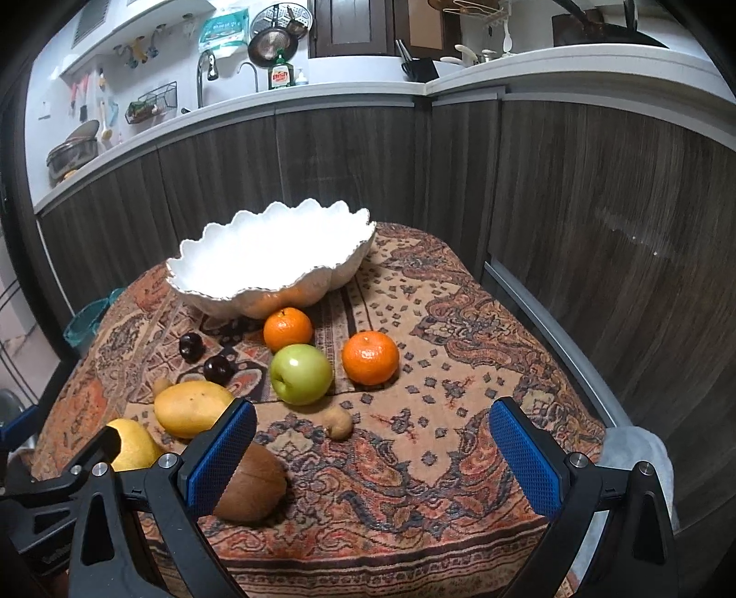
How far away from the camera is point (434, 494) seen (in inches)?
5.94

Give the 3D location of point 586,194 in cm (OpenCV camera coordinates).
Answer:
(26.0, -14.7, 24.6)

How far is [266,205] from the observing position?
2.524 feet

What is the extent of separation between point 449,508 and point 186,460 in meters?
0.15

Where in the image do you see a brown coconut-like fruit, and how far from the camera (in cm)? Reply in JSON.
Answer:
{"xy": [250, 487], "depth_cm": 12.2}

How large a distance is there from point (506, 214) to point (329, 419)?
445 millimetres

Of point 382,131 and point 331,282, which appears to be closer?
point 331,282

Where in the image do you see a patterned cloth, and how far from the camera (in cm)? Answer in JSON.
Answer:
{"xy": [460, 377], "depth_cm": 22.8}

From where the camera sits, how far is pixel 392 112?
0.65 m

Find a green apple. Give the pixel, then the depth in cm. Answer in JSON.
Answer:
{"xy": [300, 374], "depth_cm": 19.3}

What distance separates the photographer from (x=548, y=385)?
0.679 ft

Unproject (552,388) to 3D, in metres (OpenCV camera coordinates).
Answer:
(0.156, 0.062, 0.203)

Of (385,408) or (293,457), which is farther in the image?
(385,408)

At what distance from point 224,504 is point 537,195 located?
0.49m

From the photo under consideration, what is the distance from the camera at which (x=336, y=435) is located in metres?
0.18

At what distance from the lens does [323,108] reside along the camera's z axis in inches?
24.43

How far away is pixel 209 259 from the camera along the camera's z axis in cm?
37.6

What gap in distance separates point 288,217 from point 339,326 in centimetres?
25.9

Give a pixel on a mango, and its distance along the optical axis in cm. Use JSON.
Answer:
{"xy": [191, 408], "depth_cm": 17.1}

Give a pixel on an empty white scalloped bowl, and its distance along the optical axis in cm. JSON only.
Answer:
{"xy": [206, 280], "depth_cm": 34.4}

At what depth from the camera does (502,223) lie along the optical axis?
45.8 centimetres
